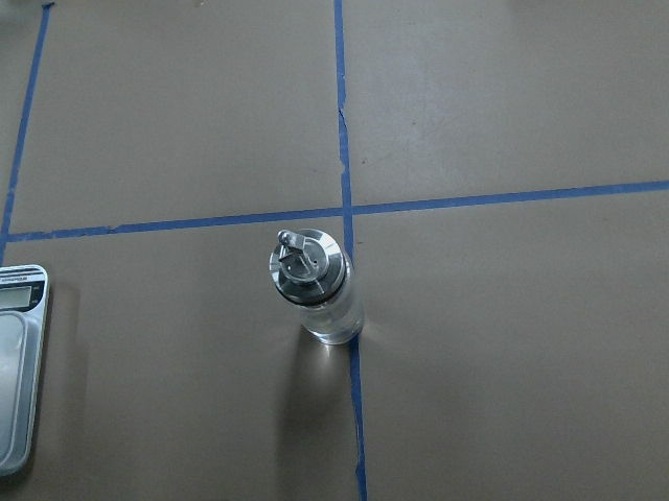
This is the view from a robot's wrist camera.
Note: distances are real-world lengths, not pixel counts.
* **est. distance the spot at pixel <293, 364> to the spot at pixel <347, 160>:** 230 millimeters.
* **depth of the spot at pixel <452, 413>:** 444 millimeters.
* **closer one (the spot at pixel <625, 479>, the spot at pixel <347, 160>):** The spot at pixel <625, 479>.
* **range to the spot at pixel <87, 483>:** 453 millimeters.
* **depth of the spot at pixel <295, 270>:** 322 millimeters.
